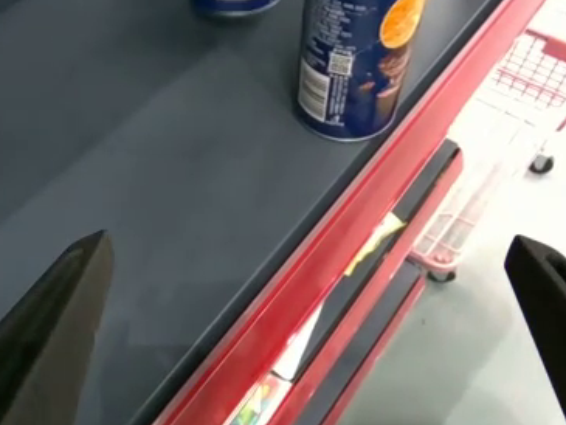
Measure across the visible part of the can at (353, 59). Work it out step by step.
Physical size ≈ 5.8 cm
Edge pixels: (301, 55), (406, 65)
Size in the image = sqrt((406 - 301)^2 + (65 - 55)^2) = 105 px
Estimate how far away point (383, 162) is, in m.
0.32
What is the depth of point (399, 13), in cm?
24.7
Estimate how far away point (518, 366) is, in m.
1.24
